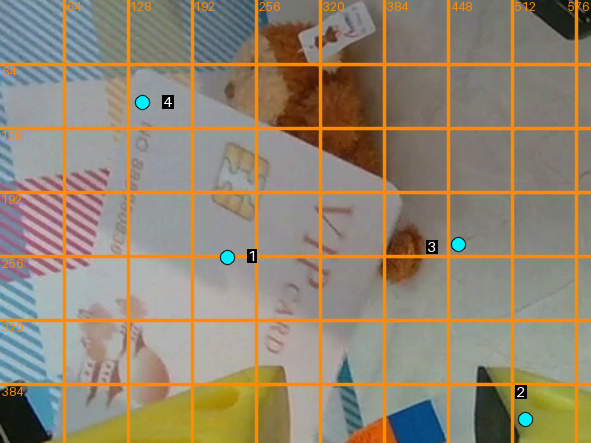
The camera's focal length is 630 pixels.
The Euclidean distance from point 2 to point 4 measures three inches.
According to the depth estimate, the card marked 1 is four inches from the camera.
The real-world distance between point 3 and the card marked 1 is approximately thirteen inches.
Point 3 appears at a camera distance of sixteen inches.
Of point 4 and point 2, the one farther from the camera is point 4.
